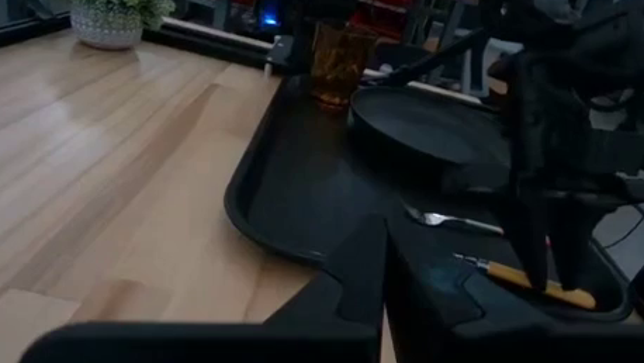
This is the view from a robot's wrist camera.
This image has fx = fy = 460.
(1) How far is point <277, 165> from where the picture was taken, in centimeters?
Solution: 46.9cm
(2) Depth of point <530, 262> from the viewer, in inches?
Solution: 14.4in
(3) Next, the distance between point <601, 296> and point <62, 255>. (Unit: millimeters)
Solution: 420mm
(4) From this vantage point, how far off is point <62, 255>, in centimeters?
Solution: 29.9cm
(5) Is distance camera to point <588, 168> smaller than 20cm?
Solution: no
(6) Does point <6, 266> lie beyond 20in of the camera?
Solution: no
